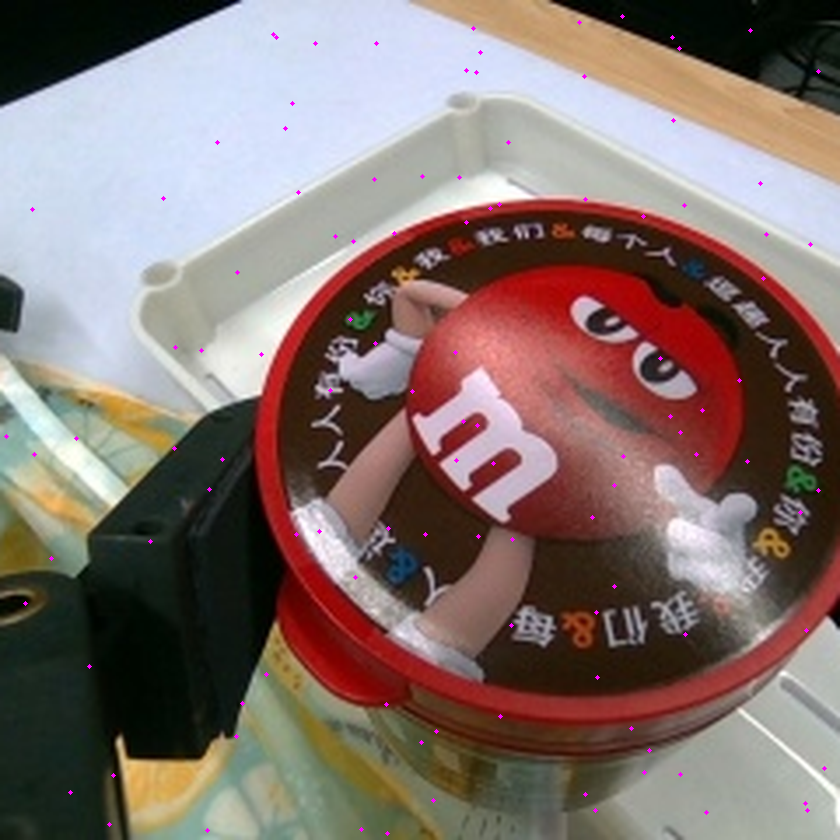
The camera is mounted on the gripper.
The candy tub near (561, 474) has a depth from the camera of 7.9 centimeters.
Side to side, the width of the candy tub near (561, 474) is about 6.5 centimeters.
